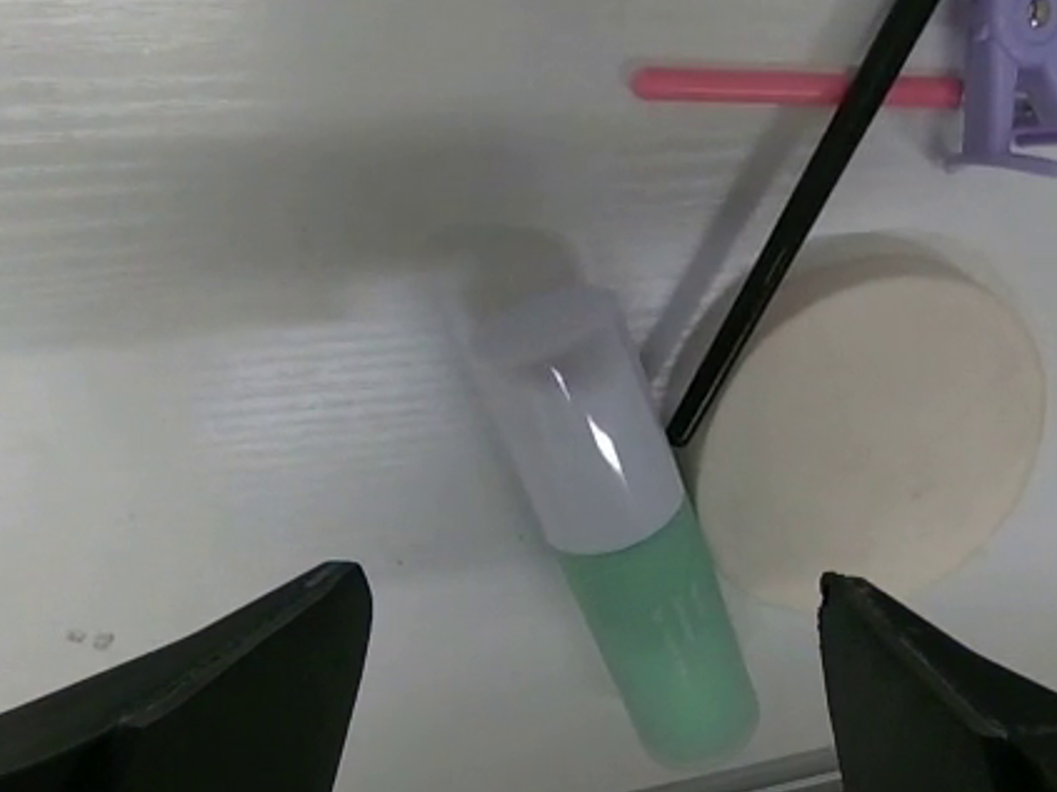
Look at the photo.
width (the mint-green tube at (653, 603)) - 28mm
